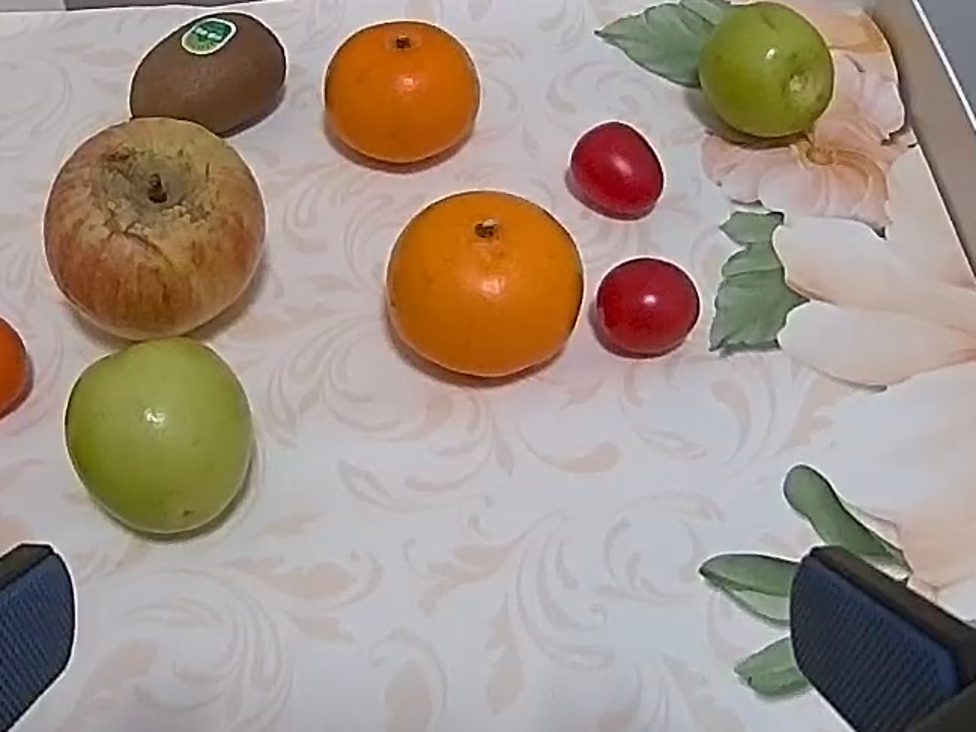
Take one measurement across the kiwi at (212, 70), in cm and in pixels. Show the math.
True span ≈ 5.6 cm
Edge pixels: (144, 56), (284, 86)
Apparent span = √((284 − 144)² + (86 − 56)²) = 143 px
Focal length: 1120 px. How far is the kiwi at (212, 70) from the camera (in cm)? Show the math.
Depth = focal length × true span ÷ apparent span = 1120 × 5.6 ÷ 143 = 43.9 cm
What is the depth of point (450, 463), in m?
0.340
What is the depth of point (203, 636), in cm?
30.3
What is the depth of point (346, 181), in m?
0.417
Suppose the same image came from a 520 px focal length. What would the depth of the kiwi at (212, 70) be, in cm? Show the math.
Depth = focal length × true span ÷ apparent span = 520 × 5.6 ÷ 143 = 20.4 cm
